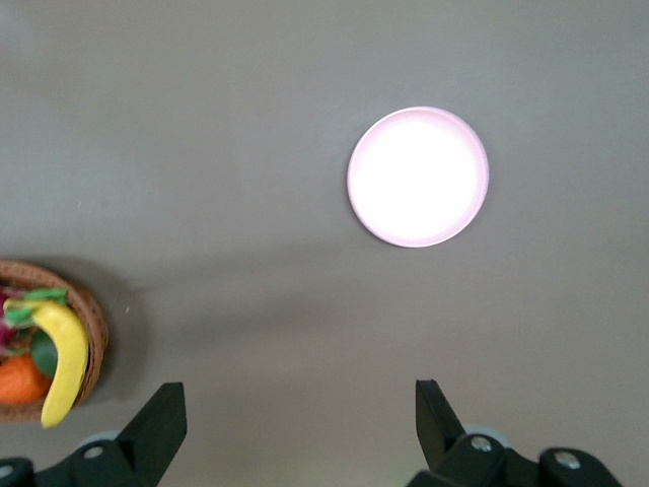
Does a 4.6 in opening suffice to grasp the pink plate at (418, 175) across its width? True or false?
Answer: false
